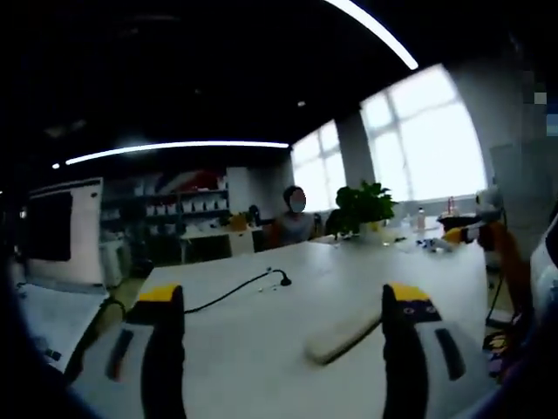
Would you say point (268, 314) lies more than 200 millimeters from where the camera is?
Yes
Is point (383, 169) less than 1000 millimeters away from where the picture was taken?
No
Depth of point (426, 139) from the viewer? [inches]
Point (426, 139) sits about 68.9 inches away.
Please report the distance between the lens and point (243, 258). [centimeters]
Looks like 102.6 centimeters.
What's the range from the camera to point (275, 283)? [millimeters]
615 millimeters.
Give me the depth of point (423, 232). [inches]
Depth: 37.5 inches.
